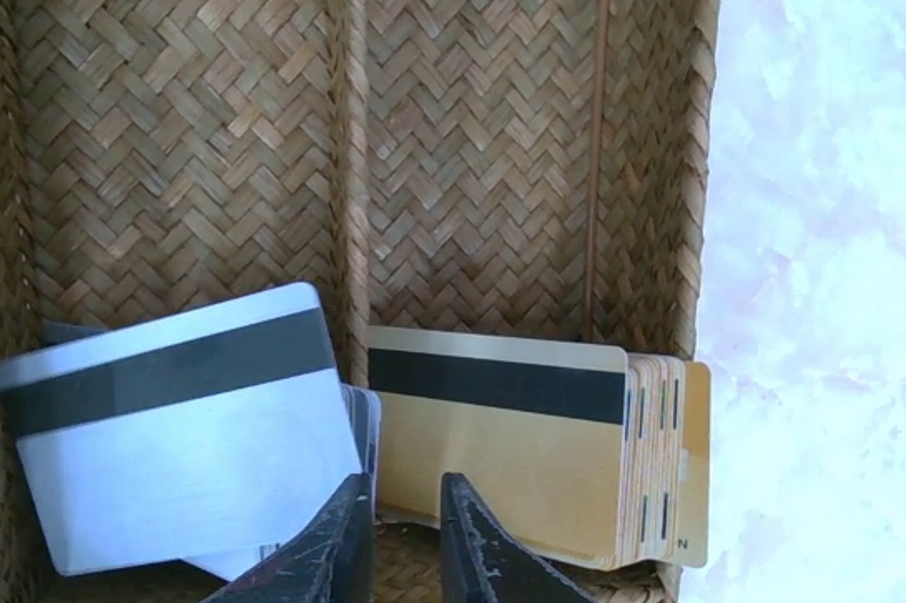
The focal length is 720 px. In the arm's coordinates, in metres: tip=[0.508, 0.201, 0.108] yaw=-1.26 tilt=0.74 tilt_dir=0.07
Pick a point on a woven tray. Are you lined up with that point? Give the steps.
Woven tray: pixel (90, 151)
Spot straight below the gripper: (367, 426)
Gap right in the image ≈ -0.074 m
Gap up in the image ≈ 0.075 m
Image right, in the arm's axes = (cos(yaw), sin(yaw)) = (cos(-1.26), sin(-1.26)) = (0.306, -0.952)
Image up, in the arm's axes = (-sin(yaw), cos(yaw)) = (0.952, 0.306)
Move = gap right × image right + gap up × image up = -0.074 × (0.306, -0.952) + 0.075 × (0.952, 0.306) = (0.049, 0.093) m
Goal = tip + move = (0.508, 0.201) + (0.049, 0.093) = (0.557, 0.294) m
Length of the move = √(0.049² + 0.093²) = 0.105 m
Lined up (within 0.02 m)? 0.105 ≥ 0.02, so no
